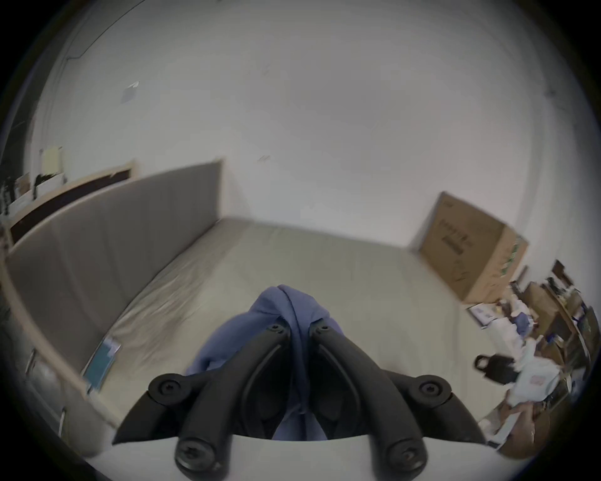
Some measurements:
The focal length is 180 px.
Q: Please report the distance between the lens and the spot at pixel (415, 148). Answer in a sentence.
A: It's about 89.4 centimetres away.
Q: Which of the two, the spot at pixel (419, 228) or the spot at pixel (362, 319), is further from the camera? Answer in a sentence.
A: That's the spot at pixel (419, 228).
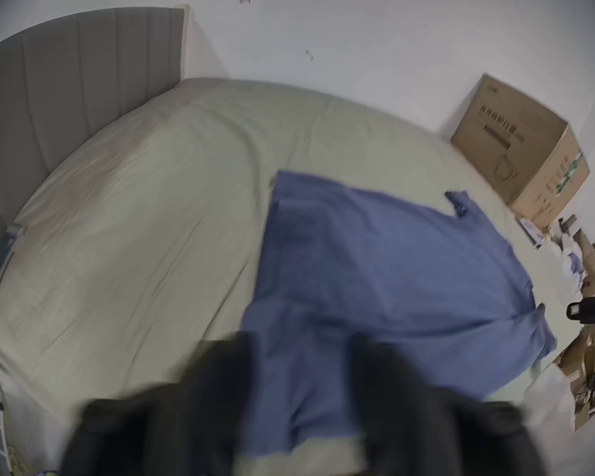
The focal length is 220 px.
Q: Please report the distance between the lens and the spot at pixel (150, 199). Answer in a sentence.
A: It's about 27.4 centimetres away.
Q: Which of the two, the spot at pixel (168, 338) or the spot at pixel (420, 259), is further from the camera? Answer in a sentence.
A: That's the spot at pixel (420, 259).
